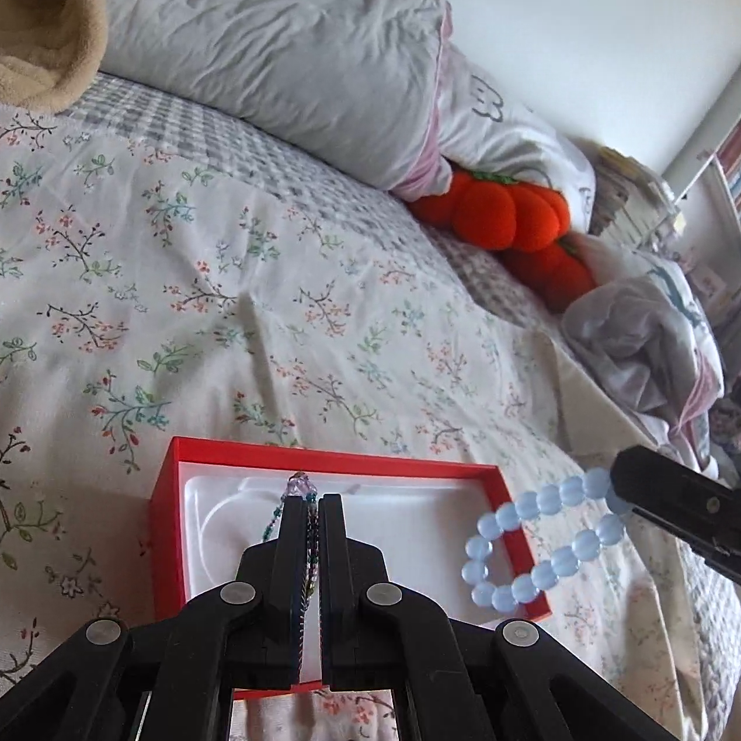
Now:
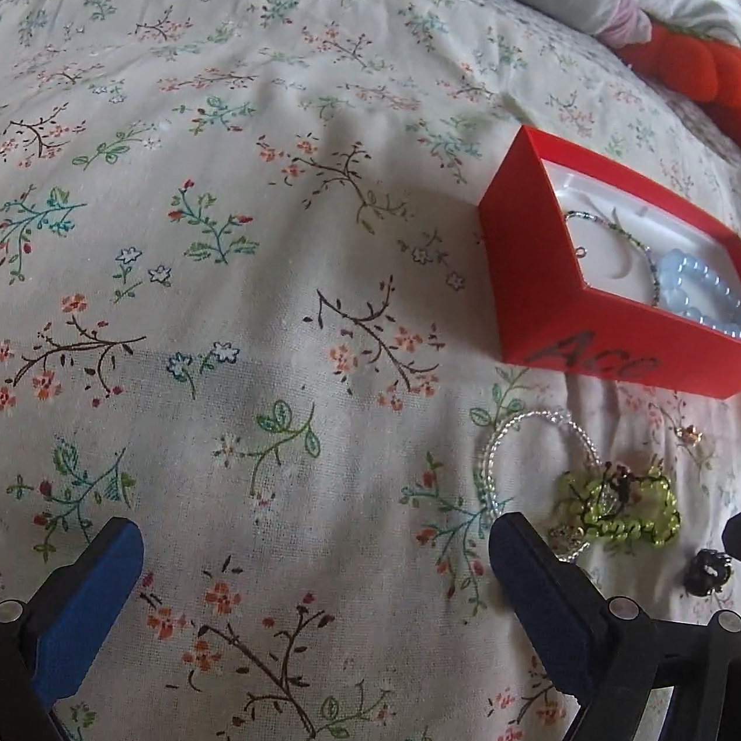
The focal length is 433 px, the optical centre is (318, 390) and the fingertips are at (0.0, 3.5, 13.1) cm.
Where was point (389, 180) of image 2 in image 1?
[46, 479]
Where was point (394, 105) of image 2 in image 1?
[90, 342]
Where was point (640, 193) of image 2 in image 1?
[337, 469]
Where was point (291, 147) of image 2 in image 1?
out of view
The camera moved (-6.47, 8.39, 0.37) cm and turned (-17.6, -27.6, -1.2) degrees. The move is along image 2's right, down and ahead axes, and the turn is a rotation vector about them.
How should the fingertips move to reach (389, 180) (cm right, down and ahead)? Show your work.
Match in image 1: (46, 479)
Lens distortion: too large to triangulate
Depth by eye ≈ 19.0 cm
Right of the camera ≈ 3.4 cm
Down from the camera ≈ -10.2 cm
Offset = (right, down, depth) - fingertips = (3.4, -10.2, 19.0) - (0.0, 3.5, 13.1) = (3.4, -13.7, 5.9) cm
Would the fingertips close on that exact spot? no
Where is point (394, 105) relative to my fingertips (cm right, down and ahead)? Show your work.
Match in image 1: (90, 342)
Lens distortion: too large to triangulate
Depth by eye ≈ 23.0 cm
Right of the camera ≈ 4.8 cm
Down from the camera ≈ -18.3 cm
Offset = (right, down, depth) - fingertips = (4.8, -18.3, 23.0) - (0.0, 3.5, 13.1) = (4.8, -21.8, 9.9) cm
Would the fingertips close on that exact spot? no
